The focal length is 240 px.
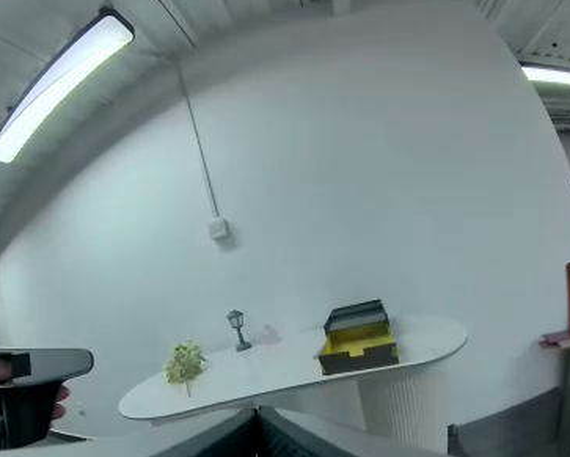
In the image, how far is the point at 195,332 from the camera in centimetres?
110.0

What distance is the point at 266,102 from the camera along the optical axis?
1.23 meters

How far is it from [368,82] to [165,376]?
5.494ft

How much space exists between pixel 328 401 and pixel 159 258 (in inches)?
44.96

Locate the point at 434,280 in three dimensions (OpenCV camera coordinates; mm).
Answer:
(674, 200, 966)

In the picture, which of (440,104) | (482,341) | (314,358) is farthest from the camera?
(440,104)

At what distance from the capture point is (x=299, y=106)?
1192mm

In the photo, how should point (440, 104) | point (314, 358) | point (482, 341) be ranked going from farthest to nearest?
point (440, 104) > point (482, 341) > point (314, 358)

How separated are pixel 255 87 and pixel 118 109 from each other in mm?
995

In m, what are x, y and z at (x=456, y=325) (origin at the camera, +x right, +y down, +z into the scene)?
(0.521, 0.259, 0.590)

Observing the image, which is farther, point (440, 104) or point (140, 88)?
point (140, 88)

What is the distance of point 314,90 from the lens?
119.4 cm

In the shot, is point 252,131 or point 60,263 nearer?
point 252,131

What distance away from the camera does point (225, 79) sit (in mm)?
1297

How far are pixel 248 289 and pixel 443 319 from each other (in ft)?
2.69

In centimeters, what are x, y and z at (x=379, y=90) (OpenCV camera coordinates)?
(46.6, -70.6, 114.3)

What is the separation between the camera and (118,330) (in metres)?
1.19

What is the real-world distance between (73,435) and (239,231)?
2620 mm

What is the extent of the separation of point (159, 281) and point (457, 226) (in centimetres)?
152.5

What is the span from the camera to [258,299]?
1.07 metres

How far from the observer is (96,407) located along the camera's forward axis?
3.775 feet

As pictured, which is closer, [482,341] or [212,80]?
[482,341]

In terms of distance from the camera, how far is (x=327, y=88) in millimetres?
1185
